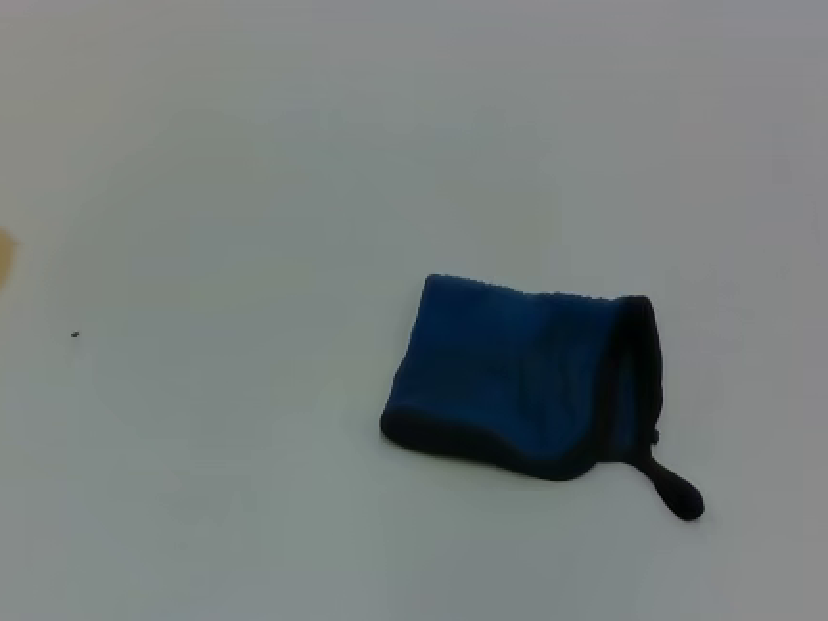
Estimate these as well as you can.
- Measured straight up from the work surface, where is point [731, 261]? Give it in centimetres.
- Its height is 0.0 cm.
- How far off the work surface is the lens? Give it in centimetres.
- It's 47.0 cm up.
